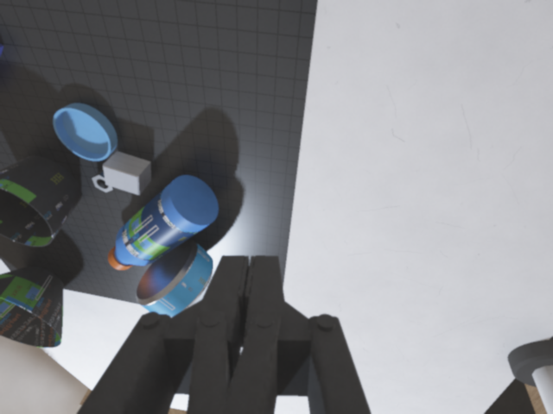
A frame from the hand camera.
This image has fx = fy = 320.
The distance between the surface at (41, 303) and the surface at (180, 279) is 26.0cm.
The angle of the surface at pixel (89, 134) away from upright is 90°.
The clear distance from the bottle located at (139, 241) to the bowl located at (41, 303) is 15.0cm.
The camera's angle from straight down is 42°.
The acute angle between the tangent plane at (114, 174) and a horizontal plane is 1°.
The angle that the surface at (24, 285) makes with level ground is 57°.
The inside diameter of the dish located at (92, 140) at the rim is 4.8cm.
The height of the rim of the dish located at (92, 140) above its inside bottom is 0.9cm.
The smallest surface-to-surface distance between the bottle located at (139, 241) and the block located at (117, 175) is 1.1cm.
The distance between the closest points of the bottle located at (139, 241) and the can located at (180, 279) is 0.6cm.
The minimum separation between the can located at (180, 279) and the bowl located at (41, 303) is 17.4cm.
